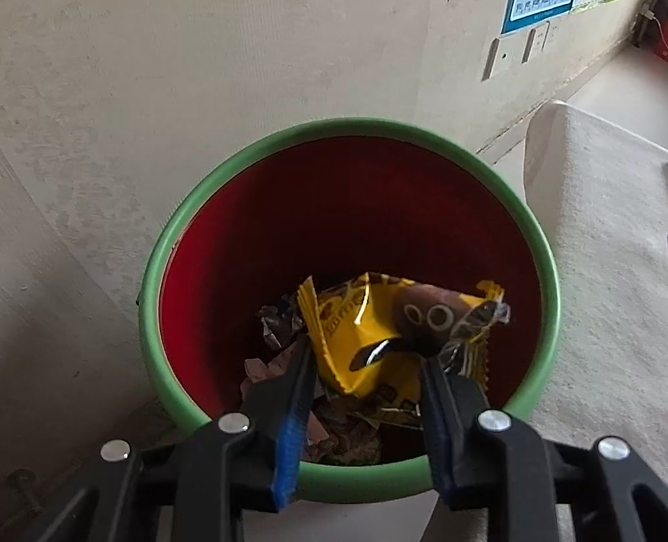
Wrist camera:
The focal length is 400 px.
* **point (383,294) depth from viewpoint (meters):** 0.112
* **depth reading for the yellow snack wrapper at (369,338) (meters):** 0.102
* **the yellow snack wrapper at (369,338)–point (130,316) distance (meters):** 0.393
